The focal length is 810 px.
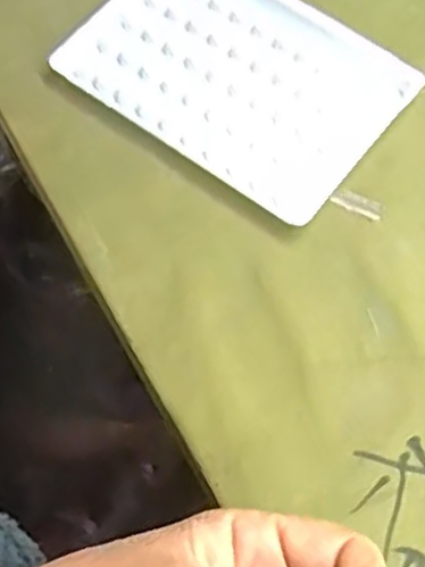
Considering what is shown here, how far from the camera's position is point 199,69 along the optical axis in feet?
1.178

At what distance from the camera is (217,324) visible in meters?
0.304

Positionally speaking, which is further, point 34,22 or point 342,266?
point 34,22

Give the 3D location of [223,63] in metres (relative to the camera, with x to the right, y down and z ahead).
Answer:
(0.005, -0.092, 0.362)

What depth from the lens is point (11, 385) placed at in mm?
1032

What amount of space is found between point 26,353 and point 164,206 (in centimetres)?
73.6

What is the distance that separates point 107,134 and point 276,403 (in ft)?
0.443

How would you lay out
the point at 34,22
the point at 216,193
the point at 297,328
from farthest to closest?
the point at 34,22, the point at 216,193, the point at 297,328

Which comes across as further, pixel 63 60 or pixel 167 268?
pixel 63 60

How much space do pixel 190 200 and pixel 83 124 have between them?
5.7 centimetres

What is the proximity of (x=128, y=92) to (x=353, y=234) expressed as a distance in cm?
11.1

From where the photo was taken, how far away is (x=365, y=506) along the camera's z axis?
0.908 feet

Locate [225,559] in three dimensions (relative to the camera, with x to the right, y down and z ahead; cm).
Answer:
(0.4, 7.9, 22.6)

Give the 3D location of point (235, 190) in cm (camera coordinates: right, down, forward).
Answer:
(0.9, -3.7, 33.3)

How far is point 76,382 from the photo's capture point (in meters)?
1.044

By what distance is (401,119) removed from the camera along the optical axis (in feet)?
1.147

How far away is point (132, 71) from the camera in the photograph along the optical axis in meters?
0.359

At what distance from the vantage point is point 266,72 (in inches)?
14.22

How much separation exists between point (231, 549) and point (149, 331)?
0.330 ft

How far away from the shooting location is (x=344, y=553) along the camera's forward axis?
226 millimetres

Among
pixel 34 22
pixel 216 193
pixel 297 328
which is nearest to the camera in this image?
pixel 297 328

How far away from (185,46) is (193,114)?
1.44 inches
